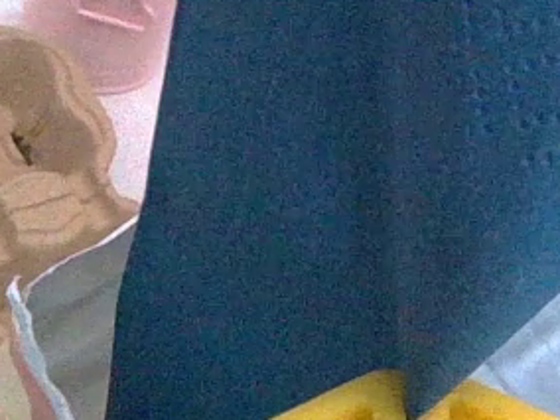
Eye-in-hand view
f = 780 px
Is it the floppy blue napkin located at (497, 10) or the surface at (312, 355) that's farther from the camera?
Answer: the surface at (312, 355)
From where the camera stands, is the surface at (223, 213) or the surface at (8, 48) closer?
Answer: the surface at (223, 213)
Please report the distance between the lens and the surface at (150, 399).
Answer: 132 mm
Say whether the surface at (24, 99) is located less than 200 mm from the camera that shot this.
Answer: no
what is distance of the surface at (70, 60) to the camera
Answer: 418 mm
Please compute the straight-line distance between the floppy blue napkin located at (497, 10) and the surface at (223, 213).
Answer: 52 mm
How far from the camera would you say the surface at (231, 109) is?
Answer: 99 mm
